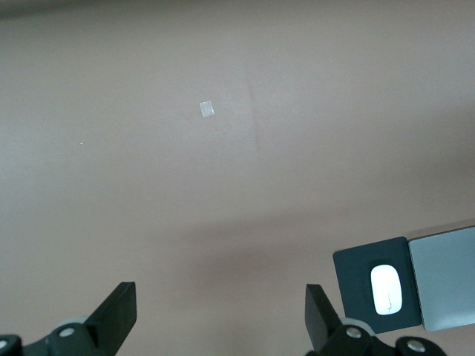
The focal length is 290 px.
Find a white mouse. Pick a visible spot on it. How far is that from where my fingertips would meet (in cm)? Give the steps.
Where the fingertips would meet: pixel (221, 289), depth ≈ 16.4 cm
White mouse: pixel (384, 277), depth ≈ 61.4 cm
Forward = object depth - fingertip depth = 61.4 - 16.4 = 45.0 cm
Right of the fingertips ≈ 32.2 cm
Down from the fingertips ≈ 14.5 cm
Total distance = √(forward² + right² + down²) = √(45.0² + 32.2² + 14.5²) = 57.2 cm
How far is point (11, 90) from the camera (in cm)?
60.3
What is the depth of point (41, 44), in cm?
59.2
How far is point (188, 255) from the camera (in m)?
0.63
